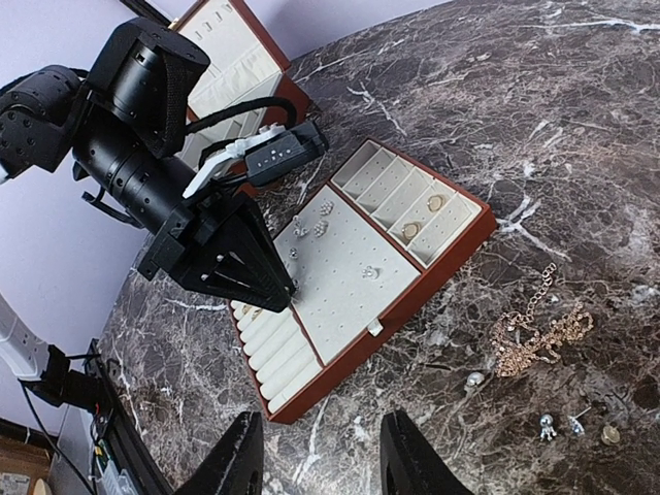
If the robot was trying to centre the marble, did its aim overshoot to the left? Yes
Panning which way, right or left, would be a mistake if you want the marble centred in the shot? Left
